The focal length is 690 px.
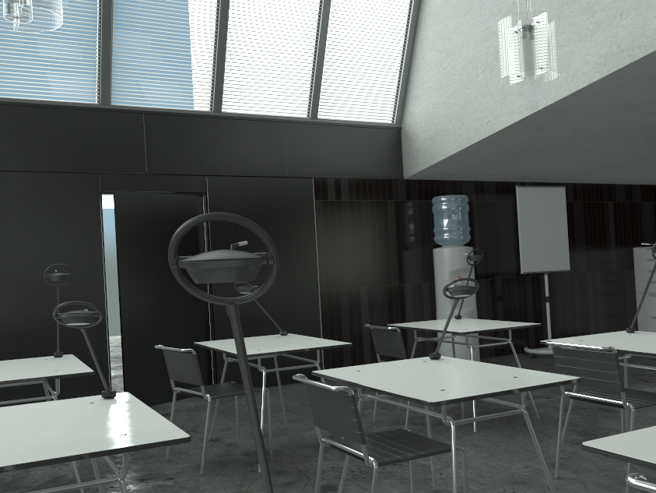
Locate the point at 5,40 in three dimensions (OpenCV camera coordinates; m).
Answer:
(-2.54, -1.61, 5.46)

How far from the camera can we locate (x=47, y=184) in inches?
222

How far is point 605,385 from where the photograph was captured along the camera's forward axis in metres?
3.20

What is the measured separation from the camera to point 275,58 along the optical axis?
21.4ft

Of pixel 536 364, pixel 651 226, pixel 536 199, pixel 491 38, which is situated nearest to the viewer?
pixel 491 38

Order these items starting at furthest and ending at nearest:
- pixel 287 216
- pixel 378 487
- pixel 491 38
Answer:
pixel 287 216, pixel 491 38, pixel 378 487

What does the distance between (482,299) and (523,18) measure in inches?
157

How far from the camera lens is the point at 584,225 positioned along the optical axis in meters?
8.48

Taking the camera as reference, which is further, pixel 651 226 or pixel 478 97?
pixel 651 226

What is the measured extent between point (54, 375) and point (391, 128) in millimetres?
4781

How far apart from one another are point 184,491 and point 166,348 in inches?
31.4

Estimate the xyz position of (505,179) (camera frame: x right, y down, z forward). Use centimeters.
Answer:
(201, -76, 783)

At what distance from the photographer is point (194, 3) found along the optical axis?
19.9 feet

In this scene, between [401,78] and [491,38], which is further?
[401,78]

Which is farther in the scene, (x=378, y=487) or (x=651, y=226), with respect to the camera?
(x=651, y=226)

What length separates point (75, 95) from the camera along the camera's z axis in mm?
5809

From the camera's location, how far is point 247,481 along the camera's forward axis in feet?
11.9

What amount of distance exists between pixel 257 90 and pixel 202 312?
2134mm

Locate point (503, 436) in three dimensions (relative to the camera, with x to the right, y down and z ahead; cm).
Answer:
(110, 119, 431)

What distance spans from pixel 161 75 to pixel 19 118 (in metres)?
1.24

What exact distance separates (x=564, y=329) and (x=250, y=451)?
5202mm

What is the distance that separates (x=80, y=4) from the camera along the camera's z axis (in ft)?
18.5

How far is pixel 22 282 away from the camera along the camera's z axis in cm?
551
